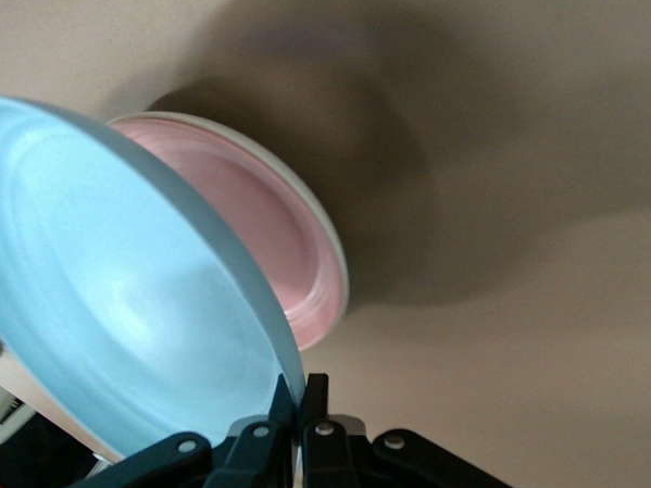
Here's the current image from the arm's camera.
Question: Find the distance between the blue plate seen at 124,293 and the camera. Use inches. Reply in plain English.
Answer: Judging by eye, the blue plate seen at 124,293 is 7.6 in from the camera.

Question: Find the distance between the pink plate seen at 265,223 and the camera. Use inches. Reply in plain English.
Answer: Judging by eye, the pink plate seen at 265,223 is 10.1 in from the camera.

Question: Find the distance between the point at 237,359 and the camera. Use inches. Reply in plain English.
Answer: Judging by eye, the point at 237,359 is 7.2 in from the camera.

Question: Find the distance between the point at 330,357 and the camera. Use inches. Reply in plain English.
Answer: Judging by eye, the point at 330,357 is 14.2 in from the camera.

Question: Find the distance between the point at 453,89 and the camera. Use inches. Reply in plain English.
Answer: Judging by eye, the point at 453,89 is 7.1 in from the camera.

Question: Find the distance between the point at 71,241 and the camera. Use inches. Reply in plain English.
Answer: Judging by eye, the point at 71,241 is 7.2 in from the camera.

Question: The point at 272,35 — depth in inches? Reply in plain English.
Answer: The z-distance from the camera to the point at 272,35 is 7.8 in.

